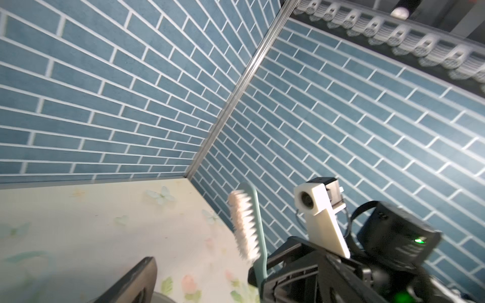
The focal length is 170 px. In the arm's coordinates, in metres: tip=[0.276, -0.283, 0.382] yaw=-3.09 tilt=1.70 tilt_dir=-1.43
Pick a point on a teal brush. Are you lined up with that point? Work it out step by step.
Teal brush: pixel (243, 197)
Going straight down, the gripper lands: below the picture
Error right in the picture ≈ 0.003 m
Error up in the picture ≈ 0.059 m
Picture right, in the arm's axes = (cos(yaw), sin(yaw)) = (cos(-3.09), sin(-3.09)) = (-0.999, -0.052)
Picture up, in the arm's axes = (-sin(yaw), cos(yaw)) = (0.052, -0.999)
Move = error right × picture right + error up × picture up = 0.003 × (-0.999, -0.052) + 0.059 × (0.052, -0.999) = (0.000, -0.059) m
Goal = tip + move = (0.276, -0.283) + (0.000, -0.059) = (0.276, -0.342) m
Length of the move = √(0.000² + (-0.059)²) = 0.059 m
Lined up (within 0.02 m)? 0.059 ≥ 0.02, so no
